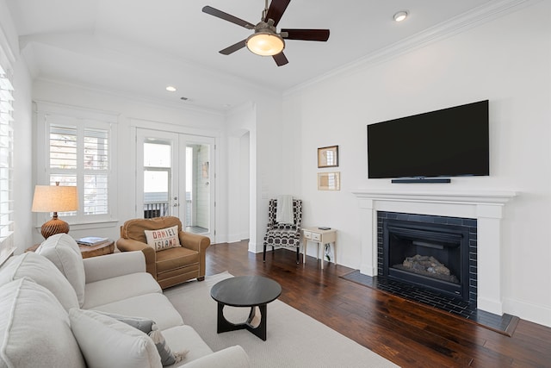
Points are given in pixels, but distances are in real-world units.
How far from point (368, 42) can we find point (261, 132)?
239 cm

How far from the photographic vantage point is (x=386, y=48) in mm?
3752

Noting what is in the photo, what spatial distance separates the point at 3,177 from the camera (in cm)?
254

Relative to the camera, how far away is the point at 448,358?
2.11 m

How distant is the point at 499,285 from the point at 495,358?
0.90 m

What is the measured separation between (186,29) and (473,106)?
3.39m

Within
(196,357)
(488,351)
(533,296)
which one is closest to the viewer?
(196,357)

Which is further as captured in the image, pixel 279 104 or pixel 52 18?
pixel 279 104

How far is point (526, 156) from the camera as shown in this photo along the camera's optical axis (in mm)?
2701

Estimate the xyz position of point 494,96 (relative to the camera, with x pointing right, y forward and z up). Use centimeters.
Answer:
(231, 290, 92)

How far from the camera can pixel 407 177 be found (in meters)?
3.57

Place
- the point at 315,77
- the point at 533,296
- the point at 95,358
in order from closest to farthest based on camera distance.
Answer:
the point at 95,358 → the point at 533,296 → the point at 315,77

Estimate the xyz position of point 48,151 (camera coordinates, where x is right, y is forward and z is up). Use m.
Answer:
(-3.45, 4.19, 0.50)

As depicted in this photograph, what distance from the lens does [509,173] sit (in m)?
2.80

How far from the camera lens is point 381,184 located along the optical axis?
3.90m

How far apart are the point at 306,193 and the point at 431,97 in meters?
2.49

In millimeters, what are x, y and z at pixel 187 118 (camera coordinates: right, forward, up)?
(-1809, 5645, 1342)

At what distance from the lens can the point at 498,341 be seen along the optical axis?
91.3 inches

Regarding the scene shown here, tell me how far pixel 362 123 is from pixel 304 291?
254 centimetres

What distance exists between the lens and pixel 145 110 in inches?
201

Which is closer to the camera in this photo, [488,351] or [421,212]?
[488,351]

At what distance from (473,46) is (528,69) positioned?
0.60 m
